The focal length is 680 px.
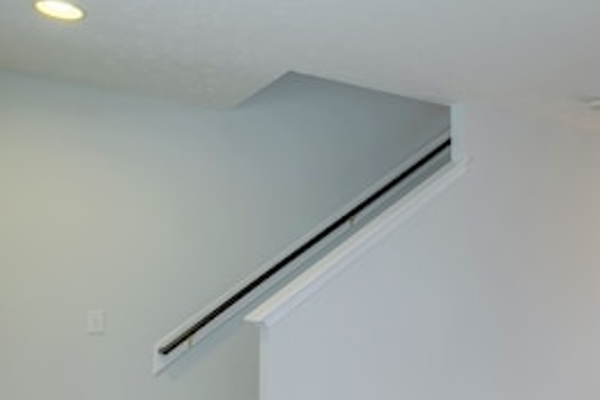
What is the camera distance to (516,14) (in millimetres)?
2830

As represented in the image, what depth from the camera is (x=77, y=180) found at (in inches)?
164

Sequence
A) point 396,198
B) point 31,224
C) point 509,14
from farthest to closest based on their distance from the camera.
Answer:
1. point 396,198
2. point 31,224
3. point 509,14

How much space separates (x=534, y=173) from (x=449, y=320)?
46.4 inches

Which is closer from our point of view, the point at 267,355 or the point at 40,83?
the point at 267,355

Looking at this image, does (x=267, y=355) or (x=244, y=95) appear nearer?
(x=267, y=355)

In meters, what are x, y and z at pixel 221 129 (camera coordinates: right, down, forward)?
(-0.45, -0.42, 4.58)

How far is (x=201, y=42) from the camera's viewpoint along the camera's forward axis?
343 cm

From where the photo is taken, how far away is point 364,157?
199 inches

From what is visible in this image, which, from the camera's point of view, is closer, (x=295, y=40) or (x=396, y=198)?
(x=295, y=40)

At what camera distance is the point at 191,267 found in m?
4.37

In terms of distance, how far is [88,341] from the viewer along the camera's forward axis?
4.06m

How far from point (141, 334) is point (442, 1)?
2.58m

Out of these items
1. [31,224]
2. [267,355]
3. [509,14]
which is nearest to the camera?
[509,14]

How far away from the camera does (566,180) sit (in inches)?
174

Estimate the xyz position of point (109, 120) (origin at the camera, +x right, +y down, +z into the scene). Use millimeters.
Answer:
(-1037, -418, 4282)

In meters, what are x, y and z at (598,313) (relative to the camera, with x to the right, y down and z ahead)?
(2.10, 0.78, 4.42)

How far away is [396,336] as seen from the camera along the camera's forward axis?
372 centimetres

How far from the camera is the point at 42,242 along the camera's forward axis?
404 centimetres

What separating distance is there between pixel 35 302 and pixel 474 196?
253 cm

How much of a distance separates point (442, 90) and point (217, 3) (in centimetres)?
145

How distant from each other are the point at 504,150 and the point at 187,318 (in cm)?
222

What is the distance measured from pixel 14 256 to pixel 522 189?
2948mm
